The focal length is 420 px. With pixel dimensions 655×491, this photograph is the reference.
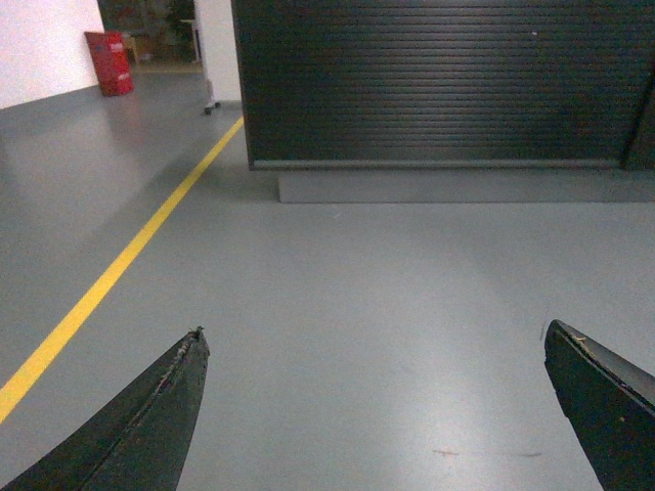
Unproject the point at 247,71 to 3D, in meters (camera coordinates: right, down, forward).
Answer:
(-0.284, -0.579, 1.290)

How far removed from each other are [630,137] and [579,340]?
1.65 m

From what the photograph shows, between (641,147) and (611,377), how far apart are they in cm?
167.5

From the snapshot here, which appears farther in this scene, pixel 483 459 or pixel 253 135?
pixel 253 135

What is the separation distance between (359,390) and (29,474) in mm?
792

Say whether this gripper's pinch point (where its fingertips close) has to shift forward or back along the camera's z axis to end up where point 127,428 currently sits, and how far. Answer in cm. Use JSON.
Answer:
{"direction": "back", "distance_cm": 3.0}

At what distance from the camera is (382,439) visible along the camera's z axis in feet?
2.36

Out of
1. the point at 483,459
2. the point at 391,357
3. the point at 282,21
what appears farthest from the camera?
the point at 282,21

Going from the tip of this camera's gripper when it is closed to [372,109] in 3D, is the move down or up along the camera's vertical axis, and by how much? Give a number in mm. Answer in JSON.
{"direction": "up", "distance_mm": 495}

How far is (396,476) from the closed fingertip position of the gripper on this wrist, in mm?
661

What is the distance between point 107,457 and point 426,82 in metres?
1.40

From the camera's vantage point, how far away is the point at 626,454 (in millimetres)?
75

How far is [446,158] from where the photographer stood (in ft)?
4.65

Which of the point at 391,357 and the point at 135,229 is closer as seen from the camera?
the point at 391,357

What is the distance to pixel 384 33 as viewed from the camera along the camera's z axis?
1.23 metres

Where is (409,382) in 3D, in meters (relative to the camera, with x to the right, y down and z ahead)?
(0.146, 0.259, 0.830)

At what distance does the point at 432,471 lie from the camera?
668 mm

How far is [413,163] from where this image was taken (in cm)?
142.4

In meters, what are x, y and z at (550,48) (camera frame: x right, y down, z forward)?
(0.649, -0.630, 1.246)

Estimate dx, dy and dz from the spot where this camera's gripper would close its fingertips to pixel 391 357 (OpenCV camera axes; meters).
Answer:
(0.108, 0.200, 0.786)

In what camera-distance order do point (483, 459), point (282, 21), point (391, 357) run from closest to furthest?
point (483, 459), point (391, 357), point (282, 21)

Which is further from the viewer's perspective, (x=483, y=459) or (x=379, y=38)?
(x=379, y=38)

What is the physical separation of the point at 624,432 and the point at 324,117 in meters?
1.37

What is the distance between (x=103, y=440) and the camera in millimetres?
67

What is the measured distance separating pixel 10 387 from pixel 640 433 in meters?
1.08

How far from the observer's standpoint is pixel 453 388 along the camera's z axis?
0.81 m

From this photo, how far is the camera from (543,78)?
1.29 meters
